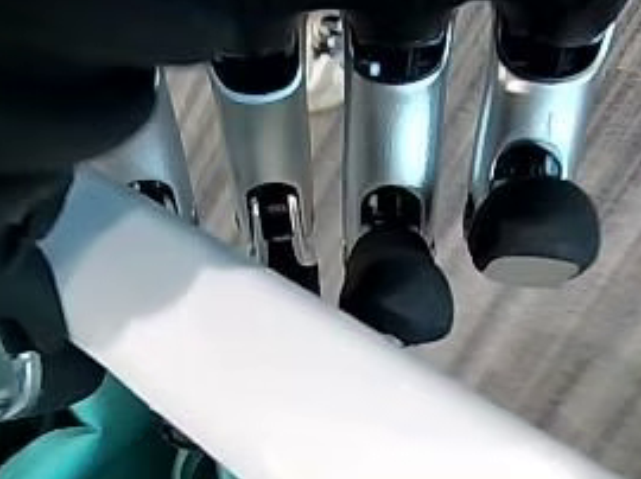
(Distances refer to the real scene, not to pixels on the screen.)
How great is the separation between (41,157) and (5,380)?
0.034 m

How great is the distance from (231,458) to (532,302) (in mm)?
722

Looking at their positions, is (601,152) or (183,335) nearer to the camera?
(183,335)

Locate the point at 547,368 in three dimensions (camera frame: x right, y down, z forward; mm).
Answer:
(224, 127, 732)

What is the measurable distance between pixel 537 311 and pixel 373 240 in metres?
0.651

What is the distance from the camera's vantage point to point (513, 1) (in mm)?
81

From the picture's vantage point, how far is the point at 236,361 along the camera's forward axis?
81mm

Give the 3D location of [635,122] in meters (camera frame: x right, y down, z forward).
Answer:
(0.301, -0.109, 0.757)

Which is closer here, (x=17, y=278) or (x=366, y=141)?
(x=17, y=278)

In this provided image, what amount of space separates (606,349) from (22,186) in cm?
71.3

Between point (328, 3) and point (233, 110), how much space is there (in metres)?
0.065

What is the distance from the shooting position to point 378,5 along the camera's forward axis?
0.073 m

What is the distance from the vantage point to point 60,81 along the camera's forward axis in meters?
0.056

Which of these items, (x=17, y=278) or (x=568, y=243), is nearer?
(x=17, y=278)

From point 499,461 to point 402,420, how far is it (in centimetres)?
1.0

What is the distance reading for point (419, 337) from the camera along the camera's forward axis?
0.449ft

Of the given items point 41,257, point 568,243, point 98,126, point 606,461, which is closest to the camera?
point 98,126

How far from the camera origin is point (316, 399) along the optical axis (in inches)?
2.97

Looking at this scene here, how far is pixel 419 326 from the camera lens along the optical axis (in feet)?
0.447

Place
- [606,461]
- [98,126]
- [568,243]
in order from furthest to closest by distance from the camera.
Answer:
1. [606,461]
2. [568,243]
3. [98,126]

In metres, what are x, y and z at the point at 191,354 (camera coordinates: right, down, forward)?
(-0.015, 0.013, 0.083)

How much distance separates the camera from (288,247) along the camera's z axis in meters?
0.148

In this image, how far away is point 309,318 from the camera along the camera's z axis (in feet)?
0.264
